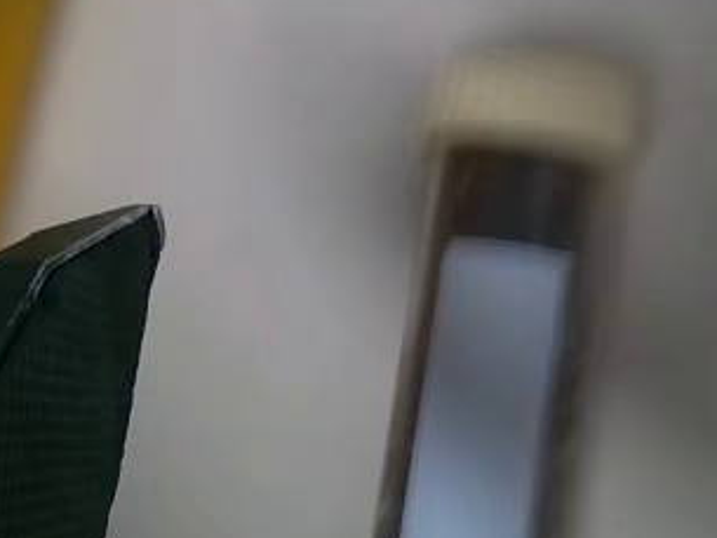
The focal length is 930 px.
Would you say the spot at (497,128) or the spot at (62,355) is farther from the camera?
spot at (497,128)
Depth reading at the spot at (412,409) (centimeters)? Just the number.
14.7
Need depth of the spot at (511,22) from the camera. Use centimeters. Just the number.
17.2
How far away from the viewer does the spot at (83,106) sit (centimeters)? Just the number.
18.7
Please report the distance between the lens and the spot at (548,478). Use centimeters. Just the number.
14.3
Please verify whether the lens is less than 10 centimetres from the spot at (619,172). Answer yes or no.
No.
